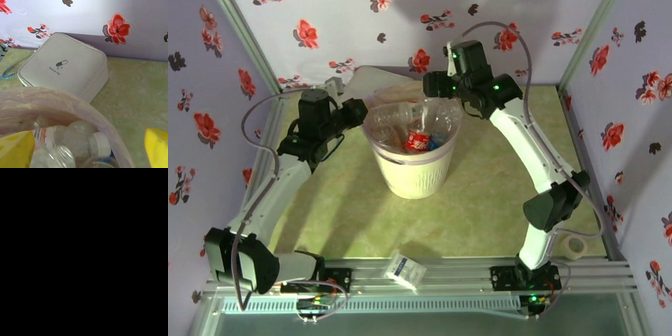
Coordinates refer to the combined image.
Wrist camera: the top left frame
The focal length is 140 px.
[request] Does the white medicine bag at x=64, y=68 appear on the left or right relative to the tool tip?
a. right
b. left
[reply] b
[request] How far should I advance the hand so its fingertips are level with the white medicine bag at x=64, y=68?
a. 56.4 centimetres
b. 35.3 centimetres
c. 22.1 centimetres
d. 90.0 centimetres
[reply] b
